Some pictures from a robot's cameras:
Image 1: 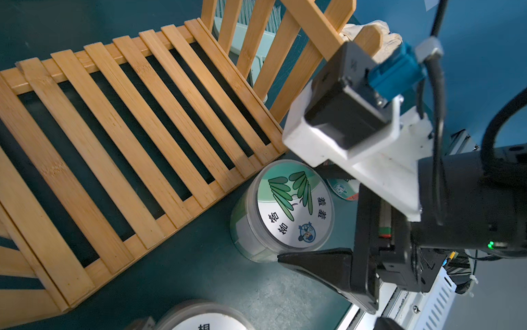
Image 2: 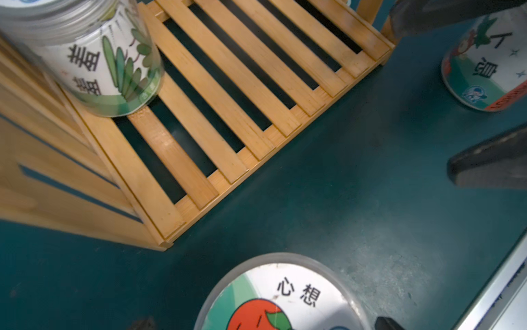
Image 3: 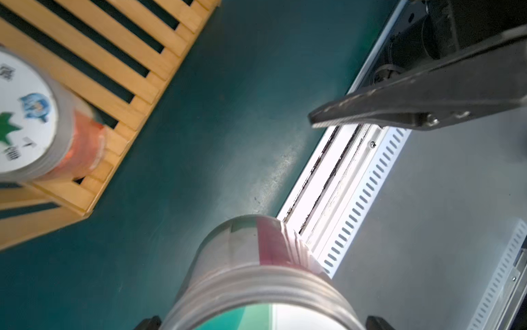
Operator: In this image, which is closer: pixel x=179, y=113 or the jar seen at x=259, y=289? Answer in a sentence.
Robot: Between pixel x=179, y=113 and the jar seen at x=259, y=289, the one closer to the camera is the jar seen at x=259, y=289.
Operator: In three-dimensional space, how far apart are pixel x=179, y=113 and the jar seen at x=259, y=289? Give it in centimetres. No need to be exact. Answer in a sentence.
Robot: The 3D distance between pixel x=179, y=113 and the jar seen at x=259, y=289 comes to 26 centimetres.
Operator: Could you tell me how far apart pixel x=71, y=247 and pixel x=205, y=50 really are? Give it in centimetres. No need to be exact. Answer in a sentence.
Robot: Pixel x=71, y=247 and pixel x=205, y=50 are 27 centimetres apart.
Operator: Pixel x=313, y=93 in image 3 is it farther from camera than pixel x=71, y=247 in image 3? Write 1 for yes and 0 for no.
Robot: 1
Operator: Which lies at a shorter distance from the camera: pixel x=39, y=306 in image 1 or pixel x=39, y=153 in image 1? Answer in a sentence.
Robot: Between pixel x=39, y=306 in image 1 and pixel x=39, y=153 in image 1, the lens is nearest to pixel x=39, y=306 in image 1.
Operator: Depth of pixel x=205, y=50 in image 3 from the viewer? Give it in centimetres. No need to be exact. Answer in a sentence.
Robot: Pixel x=205, y=50 in image 3 appears at a camera distance of 30 centimetres.
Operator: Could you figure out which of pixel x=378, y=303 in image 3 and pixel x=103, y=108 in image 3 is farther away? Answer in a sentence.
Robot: Between pixel x=378, y=303 in image 3 and pixel x=103, y=108 in image 3, the greater distance from the camera belongs to pixel x=378, y=303 in image 3.
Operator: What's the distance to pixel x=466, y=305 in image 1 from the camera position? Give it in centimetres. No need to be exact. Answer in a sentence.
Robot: The depth of pixel x=466, y=305 in image 1 is 34 centimetres.
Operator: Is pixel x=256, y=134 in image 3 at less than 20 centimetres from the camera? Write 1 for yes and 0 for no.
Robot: 0
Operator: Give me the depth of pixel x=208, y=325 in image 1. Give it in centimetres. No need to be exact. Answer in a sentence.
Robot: Pixel x=208, y=325 in image 1 has a depth from the camera of 14 centimetres.
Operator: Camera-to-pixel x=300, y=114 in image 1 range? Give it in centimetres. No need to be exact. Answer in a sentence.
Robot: The distance between the lens and pixel x=300, y=114 in image 1 is 12 centimetres.
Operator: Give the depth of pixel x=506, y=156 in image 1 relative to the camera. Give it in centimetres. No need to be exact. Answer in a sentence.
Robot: Pixel x=506, y=156 in image 1 sits 14 centimetres from the camera.
